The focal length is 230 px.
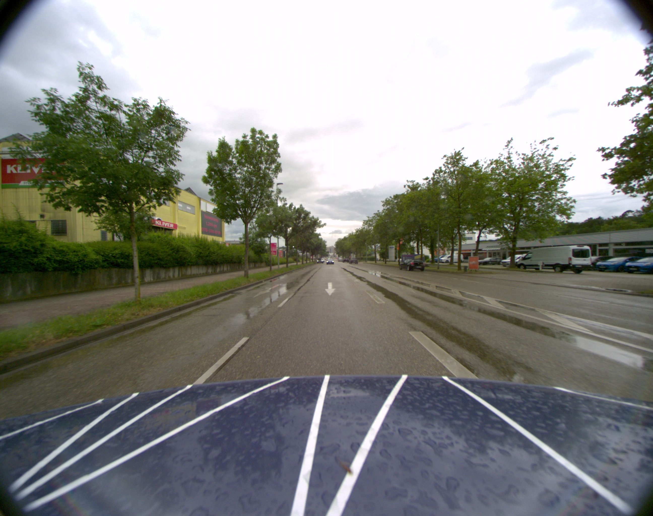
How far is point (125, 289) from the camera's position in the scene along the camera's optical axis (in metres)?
12.0

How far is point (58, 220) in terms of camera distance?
776 inches

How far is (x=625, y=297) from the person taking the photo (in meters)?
9.14

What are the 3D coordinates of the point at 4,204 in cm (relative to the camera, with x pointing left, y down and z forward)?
(2788, -481, 1975)

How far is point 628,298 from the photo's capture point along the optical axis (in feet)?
30.1

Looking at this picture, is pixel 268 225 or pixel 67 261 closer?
pixel 67 261

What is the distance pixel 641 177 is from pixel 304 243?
42.5m

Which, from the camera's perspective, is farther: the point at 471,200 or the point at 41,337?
the point at 471,200

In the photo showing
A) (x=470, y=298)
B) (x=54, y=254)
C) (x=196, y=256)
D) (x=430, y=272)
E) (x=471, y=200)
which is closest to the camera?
(x=470, y=298)

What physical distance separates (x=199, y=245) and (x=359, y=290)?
1663 centimetres

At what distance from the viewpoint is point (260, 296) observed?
421 inches

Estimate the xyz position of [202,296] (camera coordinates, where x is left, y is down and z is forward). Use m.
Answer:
(5.22, 1.51, 9.60)

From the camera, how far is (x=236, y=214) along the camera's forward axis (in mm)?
14918

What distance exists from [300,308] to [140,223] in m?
13.7

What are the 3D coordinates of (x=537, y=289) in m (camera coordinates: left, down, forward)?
(-10.27, 1.42, 11.24)

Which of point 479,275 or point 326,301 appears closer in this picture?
point 326,301

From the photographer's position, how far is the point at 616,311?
22.1ft

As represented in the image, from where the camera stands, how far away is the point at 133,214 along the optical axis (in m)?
6.85

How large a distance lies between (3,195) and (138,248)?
1802 centimetres

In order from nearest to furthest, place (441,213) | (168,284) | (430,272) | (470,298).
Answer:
(470,298), (168,284), (441,213), (430,272)

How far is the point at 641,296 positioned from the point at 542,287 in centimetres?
334

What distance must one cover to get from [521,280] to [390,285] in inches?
376

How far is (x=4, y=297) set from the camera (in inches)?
321
